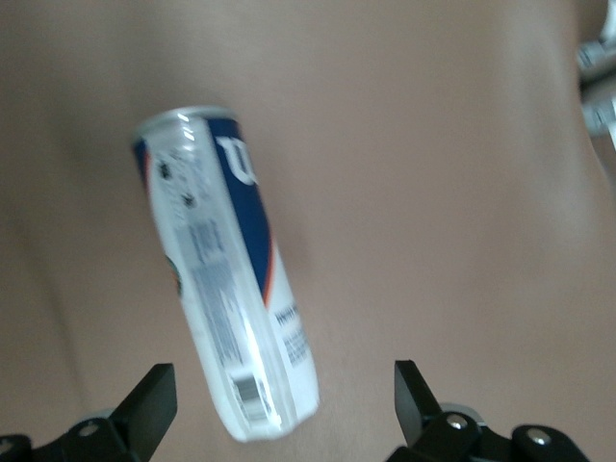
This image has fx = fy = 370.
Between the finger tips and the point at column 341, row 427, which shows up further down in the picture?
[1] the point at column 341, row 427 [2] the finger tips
1
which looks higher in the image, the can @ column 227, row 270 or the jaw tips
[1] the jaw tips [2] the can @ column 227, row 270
2
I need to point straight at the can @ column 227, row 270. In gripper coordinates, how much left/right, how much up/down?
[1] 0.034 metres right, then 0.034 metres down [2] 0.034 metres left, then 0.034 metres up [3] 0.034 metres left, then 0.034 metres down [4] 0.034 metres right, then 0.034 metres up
2
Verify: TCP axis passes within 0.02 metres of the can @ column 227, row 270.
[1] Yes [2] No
2
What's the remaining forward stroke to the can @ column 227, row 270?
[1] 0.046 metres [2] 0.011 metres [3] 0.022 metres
1
